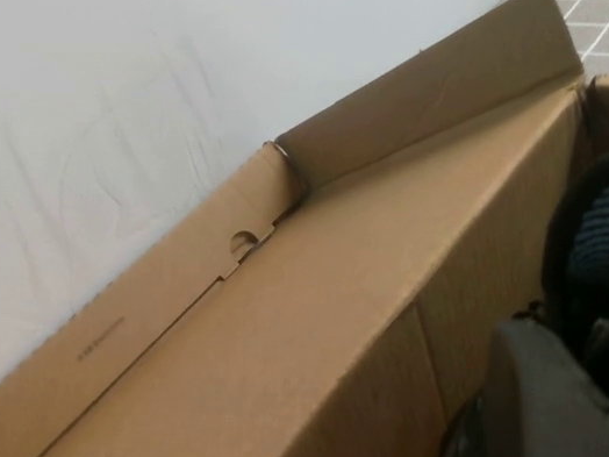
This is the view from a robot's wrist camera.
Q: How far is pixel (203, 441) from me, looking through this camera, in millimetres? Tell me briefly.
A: The camera is separated from pixel (203, 441) by 204 millimeters.
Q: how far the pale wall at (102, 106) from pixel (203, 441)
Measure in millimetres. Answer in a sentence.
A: Pixel (203, 441) lies at a distance from the pale wall at (102, 106) of about 197 millimeters.
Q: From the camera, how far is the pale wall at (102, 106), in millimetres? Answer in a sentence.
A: The pale wall at (102, 106) appears at a camera distance of 343 millimeters.
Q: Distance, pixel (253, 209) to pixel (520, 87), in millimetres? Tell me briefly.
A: From pixel (253, 209) to pixel (520, 87) it is 154 millimeters.
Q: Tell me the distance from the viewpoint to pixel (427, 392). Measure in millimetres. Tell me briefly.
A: The picture puts pixel (427, 392) at a depth of 221 millimeters.
